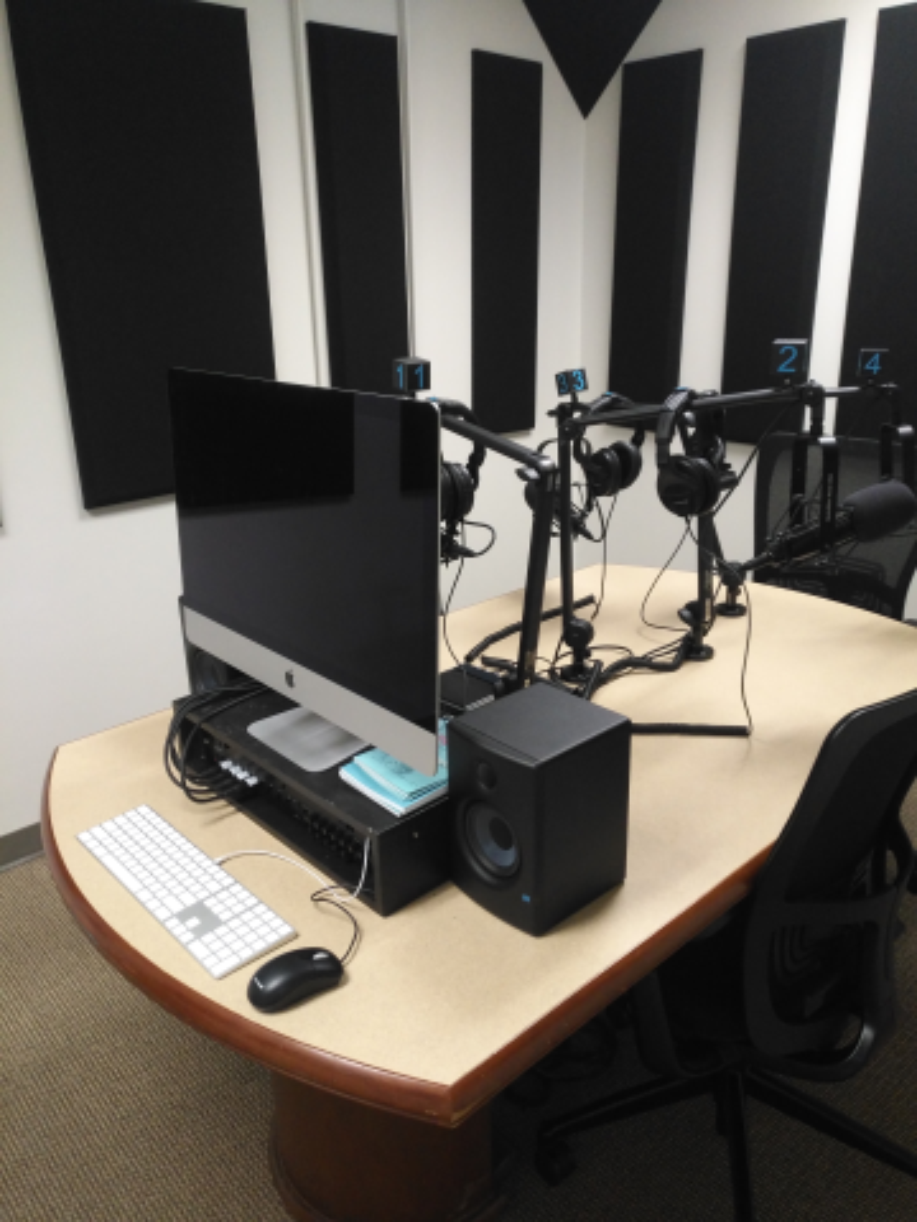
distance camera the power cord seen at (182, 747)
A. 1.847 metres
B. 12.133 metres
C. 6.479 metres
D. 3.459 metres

A.

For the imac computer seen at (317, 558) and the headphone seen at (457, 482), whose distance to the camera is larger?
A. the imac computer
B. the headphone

B.

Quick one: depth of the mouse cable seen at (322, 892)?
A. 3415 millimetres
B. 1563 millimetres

B.

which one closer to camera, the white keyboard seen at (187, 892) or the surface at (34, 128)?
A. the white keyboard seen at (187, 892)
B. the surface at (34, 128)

A.

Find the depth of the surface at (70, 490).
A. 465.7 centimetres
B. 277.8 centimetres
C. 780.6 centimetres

B.

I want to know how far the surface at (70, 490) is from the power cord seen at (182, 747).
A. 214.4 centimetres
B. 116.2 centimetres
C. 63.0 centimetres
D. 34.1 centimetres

B.

